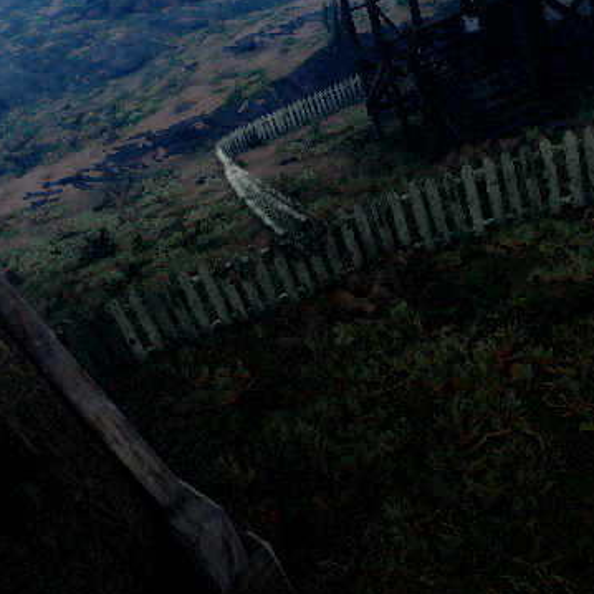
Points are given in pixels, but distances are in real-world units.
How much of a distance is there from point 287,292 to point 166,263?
4.01m

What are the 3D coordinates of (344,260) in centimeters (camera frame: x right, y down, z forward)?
(70, -56, 790)

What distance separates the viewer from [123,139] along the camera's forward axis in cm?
2597

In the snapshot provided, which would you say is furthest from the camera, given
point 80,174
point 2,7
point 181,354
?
point 2,7

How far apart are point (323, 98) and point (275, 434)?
66.9 ft

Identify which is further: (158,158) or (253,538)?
(158,158)

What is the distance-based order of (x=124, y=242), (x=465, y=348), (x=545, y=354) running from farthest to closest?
1. (x=124, y=242)
2. (x=465, y=348)
3. (x=545, y=354)

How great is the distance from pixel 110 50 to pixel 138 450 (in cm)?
4315

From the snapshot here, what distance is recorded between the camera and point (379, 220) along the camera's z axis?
23.5 feet

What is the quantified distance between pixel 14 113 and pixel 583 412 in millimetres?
42785

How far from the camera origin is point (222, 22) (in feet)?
124

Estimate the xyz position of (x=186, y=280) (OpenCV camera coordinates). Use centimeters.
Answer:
(-151, -24, 708)

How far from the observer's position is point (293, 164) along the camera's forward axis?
15323mm

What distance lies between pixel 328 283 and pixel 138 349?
2817 mm

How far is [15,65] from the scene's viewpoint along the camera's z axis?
40.2 meters

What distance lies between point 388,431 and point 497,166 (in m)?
4.04

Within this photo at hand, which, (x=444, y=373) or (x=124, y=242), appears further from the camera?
(x=124, y=242)

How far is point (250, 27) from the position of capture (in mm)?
33240

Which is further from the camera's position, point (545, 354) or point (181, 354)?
point (181, 354)

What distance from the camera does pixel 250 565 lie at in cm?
124

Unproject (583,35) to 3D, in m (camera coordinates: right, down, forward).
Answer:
(7.86, -7.25, 14.61)

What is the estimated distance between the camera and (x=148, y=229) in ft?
47.5

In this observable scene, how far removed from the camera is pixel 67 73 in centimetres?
3831
